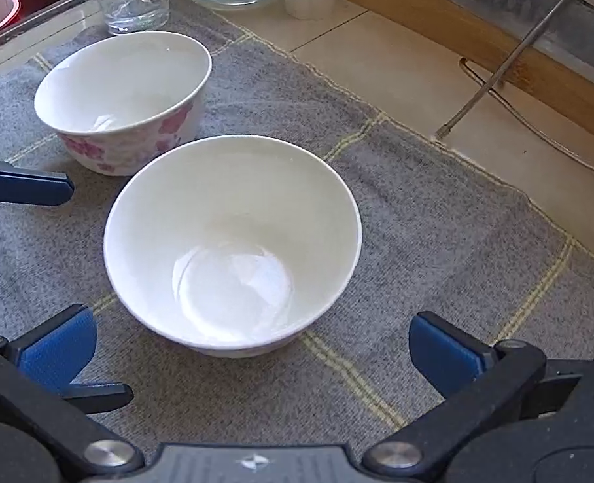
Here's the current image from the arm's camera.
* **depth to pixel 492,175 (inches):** 12.0
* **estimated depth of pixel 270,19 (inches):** 16.4
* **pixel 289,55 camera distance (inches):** 14.7
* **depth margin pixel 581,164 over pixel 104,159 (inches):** 2.0
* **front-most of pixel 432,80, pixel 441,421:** pixel 441,421
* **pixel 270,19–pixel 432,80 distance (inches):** 6.4
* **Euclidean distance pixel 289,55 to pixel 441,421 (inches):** 13.9
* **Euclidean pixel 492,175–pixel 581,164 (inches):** 3.2
